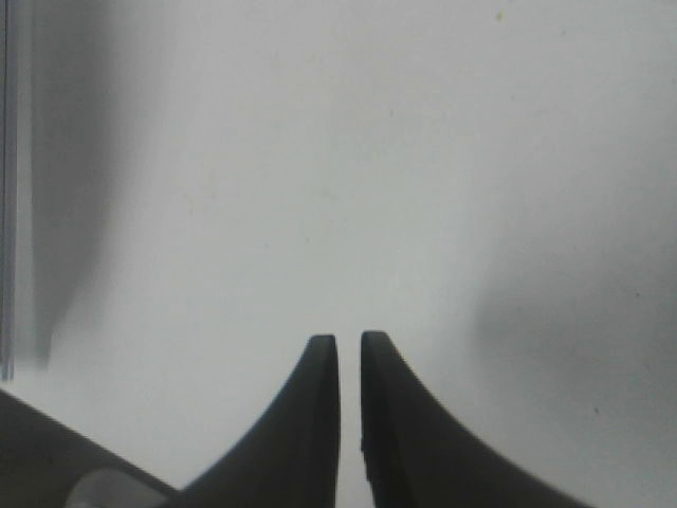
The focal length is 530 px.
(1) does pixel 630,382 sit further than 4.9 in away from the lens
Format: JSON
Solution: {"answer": true}
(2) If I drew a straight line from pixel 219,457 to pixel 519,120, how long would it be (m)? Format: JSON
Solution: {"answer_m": 0.176}
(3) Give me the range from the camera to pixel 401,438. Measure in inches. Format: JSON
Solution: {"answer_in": 3.0}
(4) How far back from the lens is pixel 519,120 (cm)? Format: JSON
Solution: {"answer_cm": 19.2}
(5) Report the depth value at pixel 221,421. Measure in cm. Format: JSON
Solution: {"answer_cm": 22.1}
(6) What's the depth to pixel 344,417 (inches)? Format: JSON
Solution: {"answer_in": 8.1}
